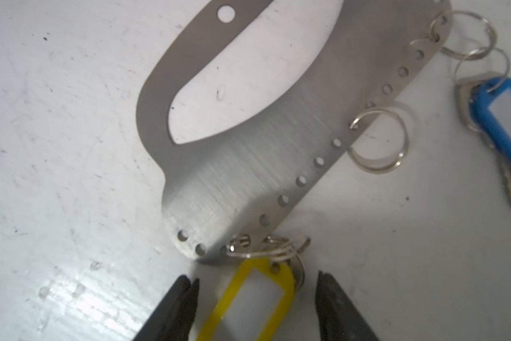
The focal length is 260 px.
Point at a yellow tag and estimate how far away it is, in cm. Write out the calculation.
Location: (246, 317)
Opposite edges: (217, 303), (272, 337)
Span in the image = √((272 - 217)² + (337 - 303)²) = 65 px
Actual span ≈ 2.3 cm
Depth = focal length · actual span / span in the image = 260 · 2.3 / 65 = 9.2 cm
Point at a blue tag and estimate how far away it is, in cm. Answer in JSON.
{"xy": [507, 112], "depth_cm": 10.5}
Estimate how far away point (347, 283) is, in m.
0.098
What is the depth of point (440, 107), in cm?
10.7
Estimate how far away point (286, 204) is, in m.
0.102
